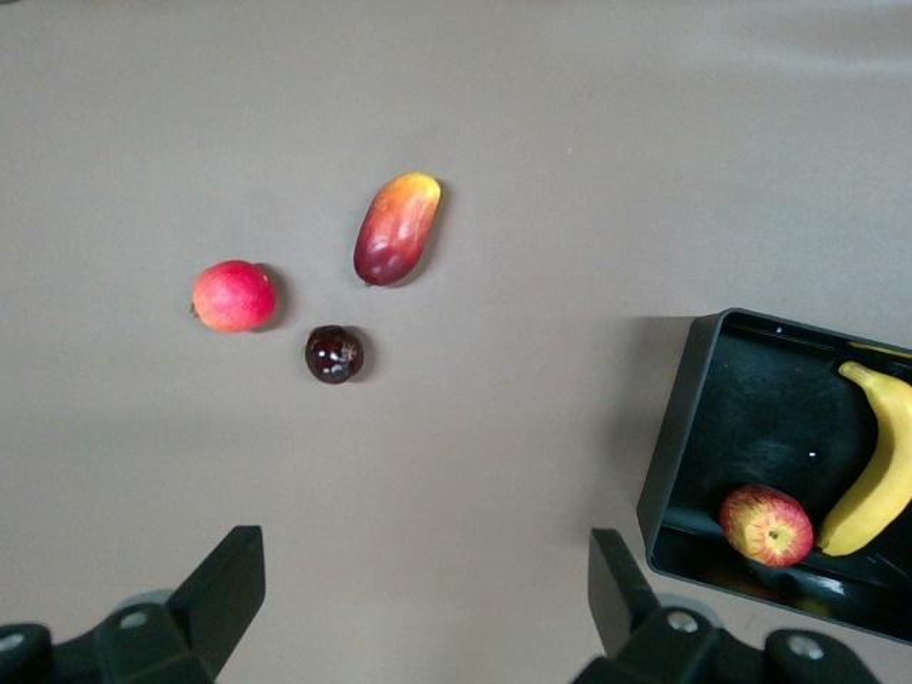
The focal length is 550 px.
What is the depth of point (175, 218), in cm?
61.4
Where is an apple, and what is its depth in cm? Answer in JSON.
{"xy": [768, 526], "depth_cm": 50.3}
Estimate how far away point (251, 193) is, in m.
0.600
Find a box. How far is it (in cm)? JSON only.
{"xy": [683, 429], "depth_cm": 48.3}
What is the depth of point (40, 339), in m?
0.647
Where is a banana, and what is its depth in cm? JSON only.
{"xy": [877, 478], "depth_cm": 52.0}
